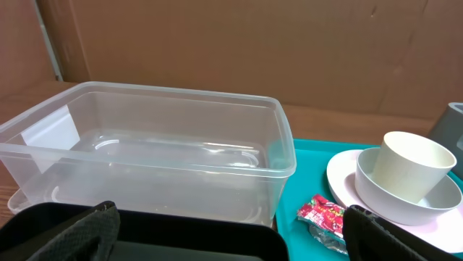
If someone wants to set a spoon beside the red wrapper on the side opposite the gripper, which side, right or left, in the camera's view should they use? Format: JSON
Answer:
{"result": "right"}
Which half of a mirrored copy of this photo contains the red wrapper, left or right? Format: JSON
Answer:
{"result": "left"}
